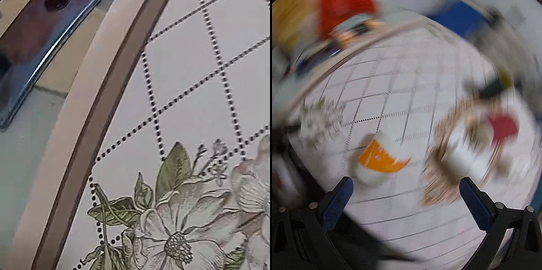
camera to the phone at column 45, row 34 distance pls
(1) 27.1 cm
(2) 12.9 cm
(1) 27.1 cm

camera to the printed flower at column 188, row 233 distance pls
(1) 97.9 cm
(2) 45.1 cm
(3) 20.7 cm
(3) 20.7 cm

camera to the point at column 221, row 103 distance pls
(1) 37.6 cm
(2) 22.4 cm
(2) 22.4 cm

camera to the point at column 116, row 223 distance pls
(1) 22.1 cm
(2) 43.9 cm
(1) 22.1 cm

camera to the point at column 120, row 80 distance pls
(1) 53.1 cm
(2) 24.8 cm
(2) 24.8 cm

camera to the point at column 61, row 62 distance pls
(1) 26.7 cm
(2) 57.4 cm
(3) 12.4 cm
(4) 5.8 cm
(1) 26.7 cm

